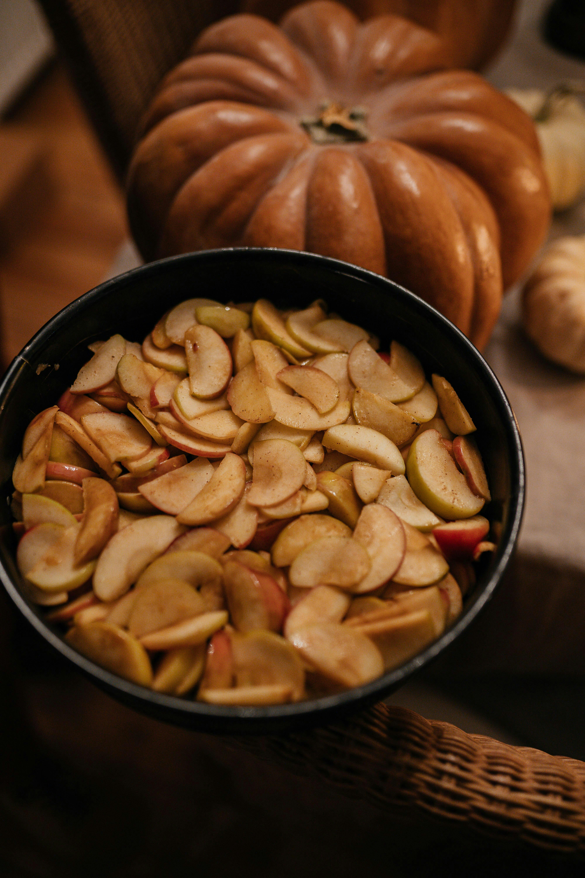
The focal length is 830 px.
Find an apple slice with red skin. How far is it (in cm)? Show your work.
Location: (207, 362)
Endpoints: (200, 325), (212, 398)
Apparent span = √((212 - 200)² + (398 - 325)²) = 74 px
Actual span ≈ 4.8 cm
Distance = focal length × actual span / apparent span = 830 × 4.8 / 74 = 53.8 cm
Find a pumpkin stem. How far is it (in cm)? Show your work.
Location: (337, 124)
Endpoints: (301, 125), (364, 124)
Apparent span = √((364 - 301)² + (125 - 124)²) = 63 px
Actual span ≈ 4.9 cm
Distance = focal length × actual span / apparent span = 830 × 4.9 / 63 = 64.6 cm
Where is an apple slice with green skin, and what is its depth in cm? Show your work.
Location: (338, 653)
Endpoints: (293, 634), (382, 672)
Apparent span = √((382 - 293)² + (672 - 634)²) = 97 px
Actual span ≈ 5.0 cm
Distance = focal length × actual span / apparent span = 830 × 5.0 / 97 = 42.8 cm
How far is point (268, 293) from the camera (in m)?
0.565
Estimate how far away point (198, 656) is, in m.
0.434
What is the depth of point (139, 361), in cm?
52.5
